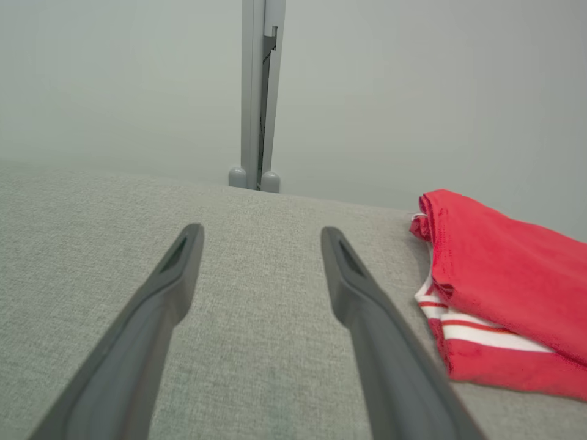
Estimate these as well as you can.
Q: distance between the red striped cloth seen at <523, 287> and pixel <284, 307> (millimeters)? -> around 168 mm
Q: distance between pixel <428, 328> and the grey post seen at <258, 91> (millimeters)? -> around 468 mm
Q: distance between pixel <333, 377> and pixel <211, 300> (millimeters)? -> around 87 mm
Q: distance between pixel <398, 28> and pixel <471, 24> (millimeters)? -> around 99 mm
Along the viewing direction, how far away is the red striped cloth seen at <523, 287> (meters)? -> around 0.219 m
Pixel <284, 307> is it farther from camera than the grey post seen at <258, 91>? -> nope
